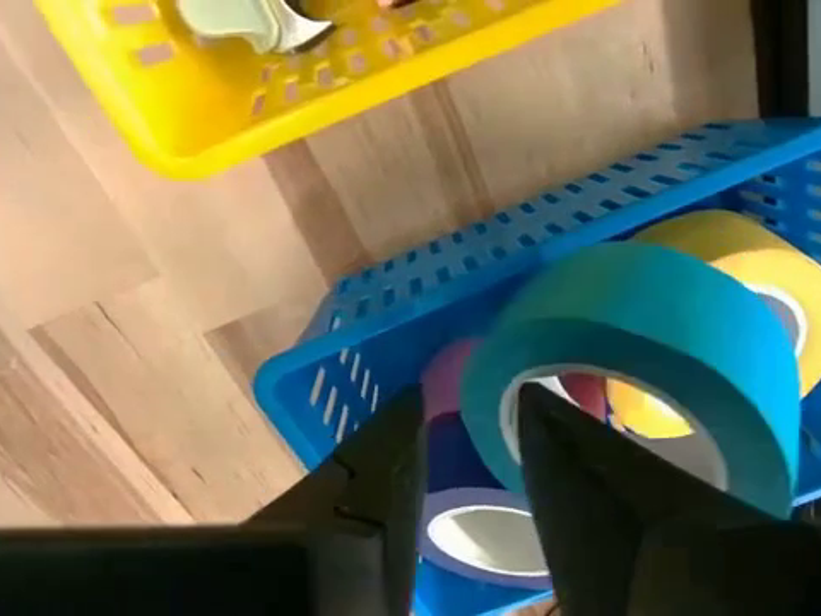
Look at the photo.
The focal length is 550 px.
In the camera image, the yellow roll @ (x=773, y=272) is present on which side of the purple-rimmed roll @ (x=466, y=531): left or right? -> Right
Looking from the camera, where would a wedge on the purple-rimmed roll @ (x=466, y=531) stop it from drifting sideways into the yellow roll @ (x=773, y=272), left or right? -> Right
